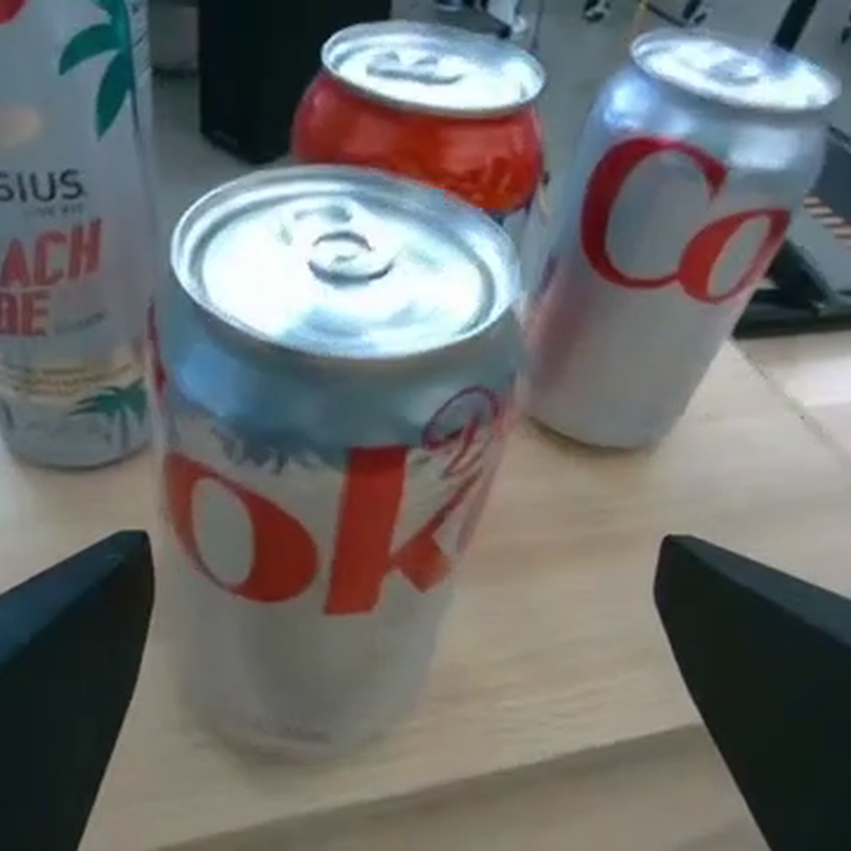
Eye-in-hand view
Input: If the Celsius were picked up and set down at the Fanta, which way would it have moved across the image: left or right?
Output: Right.
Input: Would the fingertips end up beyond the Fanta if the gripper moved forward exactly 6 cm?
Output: No.
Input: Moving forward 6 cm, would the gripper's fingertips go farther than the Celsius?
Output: No.
